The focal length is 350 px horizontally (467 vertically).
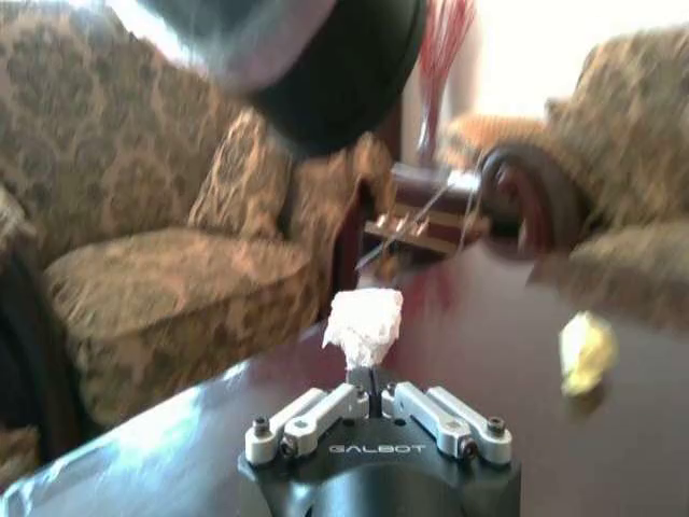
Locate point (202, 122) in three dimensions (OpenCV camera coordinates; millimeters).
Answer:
(-533, -395, 1277)

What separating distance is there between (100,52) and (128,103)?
0.409 ft

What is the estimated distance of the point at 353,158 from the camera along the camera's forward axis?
98.6cm

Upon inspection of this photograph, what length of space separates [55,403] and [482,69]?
220.8 cm

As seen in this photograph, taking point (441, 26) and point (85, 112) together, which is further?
point (441, 26)

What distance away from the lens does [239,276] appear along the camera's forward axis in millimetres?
805

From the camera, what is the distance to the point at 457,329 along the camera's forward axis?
435mm

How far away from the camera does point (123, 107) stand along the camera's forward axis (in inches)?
43.32

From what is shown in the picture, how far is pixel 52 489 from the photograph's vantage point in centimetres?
24.1

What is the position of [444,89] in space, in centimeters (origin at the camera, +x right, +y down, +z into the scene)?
(61.4, -84.5, 223.5)

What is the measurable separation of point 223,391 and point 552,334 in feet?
1.25

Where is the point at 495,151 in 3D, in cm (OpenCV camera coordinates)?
(50.0, -29.1, 118.2)

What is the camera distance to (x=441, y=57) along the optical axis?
6.769ft

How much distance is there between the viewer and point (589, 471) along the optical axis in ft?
0.84

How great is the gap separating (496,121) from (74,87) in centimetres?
162.7

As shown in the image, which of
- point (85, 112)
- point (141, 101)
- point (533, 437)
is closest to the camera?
point (533, 437)

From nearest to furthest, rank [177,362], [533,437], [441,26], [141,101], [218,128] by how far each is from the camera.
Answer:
[533,437]
[177,362]
[141,101]
[218,128]
[441,26]

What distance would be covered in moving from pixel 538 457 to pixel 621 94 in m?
1.56

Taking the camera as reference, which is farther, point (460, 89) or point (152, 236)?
point (460, 89)

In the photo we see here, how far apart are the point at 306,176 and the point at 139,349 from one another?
1.896 ft

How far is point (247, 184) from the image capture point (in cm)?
103.8

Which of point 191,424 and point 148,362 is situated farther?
point 148,362

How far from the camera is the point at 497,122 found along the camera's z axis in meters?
1.63
